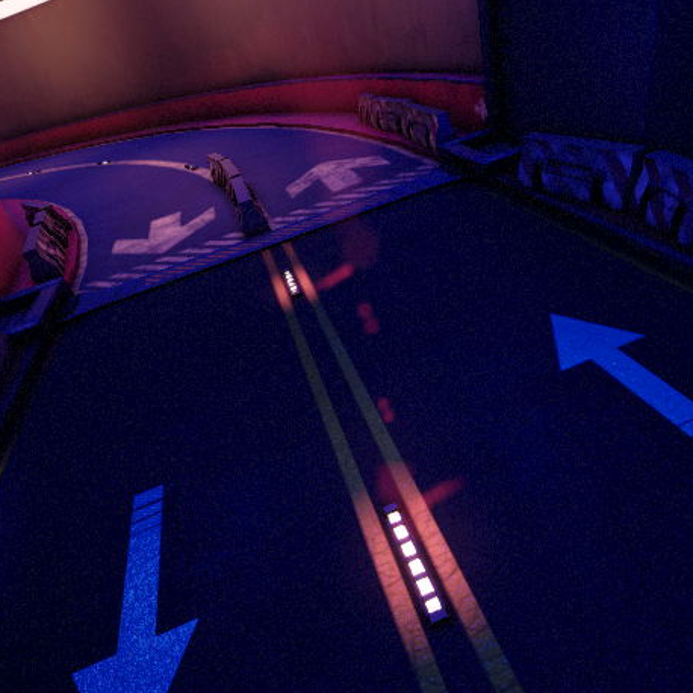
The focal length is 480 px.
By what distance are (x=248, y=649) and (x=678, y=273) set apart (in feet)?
22.5

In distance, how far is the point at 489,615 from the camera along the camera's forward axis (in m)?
3.62

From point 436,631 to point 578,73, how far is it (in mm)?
9423

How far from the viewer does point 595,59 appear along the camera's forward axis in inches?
324

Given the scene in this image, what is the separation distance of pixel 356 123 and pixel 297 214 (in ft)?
26.8

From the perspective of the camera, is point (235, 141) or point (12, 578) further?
point (235, 141)

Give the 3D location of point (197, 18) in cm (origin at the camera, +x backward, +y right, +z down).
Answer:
(-2689, -767, -1708)

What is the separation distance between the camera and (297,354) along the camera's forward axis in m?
7.34

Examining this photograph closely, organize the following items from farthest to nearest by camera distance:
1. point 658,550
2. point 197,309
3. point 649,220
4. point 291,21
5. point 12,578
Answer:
point 291,21 > point 197,309 > point 649,220 > point 12,578 > point 658,550

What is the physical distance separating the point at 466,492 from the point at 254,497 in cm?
230

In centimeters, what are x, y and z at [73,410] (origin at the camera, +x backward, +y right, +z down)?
(-779, -421, 102)

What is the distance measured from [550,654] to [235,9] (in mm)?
28934

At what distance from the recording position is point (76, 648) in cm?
444

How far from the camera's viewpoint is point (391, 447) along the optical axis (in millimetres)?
5320

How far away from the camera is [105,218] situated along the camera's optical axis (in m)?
17.3

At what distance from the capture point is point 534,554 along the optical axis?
3.90 m

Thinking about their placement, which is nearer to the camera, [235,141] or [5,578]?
[5,578]

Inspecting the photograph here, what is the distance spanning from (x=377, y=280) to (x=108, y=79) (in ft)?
111

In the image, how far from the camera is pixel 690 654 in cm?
304

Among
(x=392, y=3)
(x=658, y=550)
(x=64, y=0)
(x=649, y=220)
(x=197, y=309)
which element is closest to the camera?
(x=658, y=550)

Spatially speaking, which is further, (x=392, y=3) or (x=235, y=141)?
(x=235, y=141)

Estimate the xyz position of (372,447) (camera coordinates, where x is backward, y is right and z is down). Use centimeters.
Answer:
(-540, 31, 114)

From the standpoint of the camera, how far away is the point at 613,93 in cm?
807
